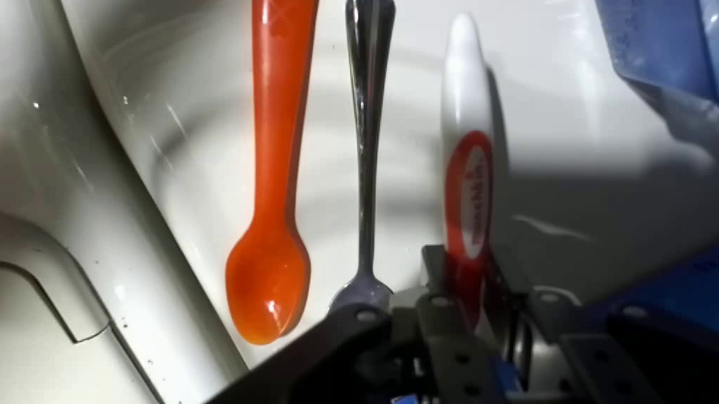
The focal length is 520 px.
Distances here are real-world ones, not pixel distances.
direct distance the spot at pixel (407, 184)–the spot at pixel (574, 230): 9 cm
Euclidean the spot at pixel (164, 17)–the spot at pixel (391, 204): 12 cm
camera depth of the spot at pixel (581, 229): 25 cm
